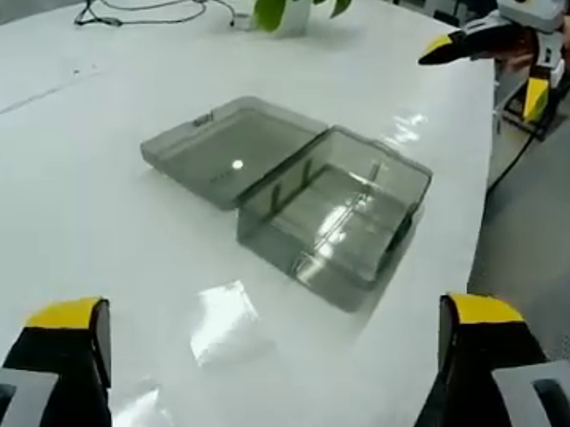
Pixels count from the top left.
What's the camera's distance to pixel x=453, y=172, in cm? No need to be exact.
It's roughly 39 cm from the lens.

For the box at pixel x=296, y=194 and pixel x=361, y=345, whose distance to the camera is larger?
The box at pixel x=296, y=194 sits farther back.

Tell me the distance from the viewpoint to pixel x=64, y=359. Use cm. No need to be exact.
Close to 7 cm.

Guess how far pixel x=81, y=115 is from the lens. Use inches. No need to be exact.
14 in or so.

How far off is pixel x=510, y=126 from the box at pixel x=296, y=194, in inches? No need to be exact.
Estimated: 112 in.

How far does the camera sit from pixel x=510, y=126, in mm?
The camera is 2304 mm from pixel x=510, y=126.

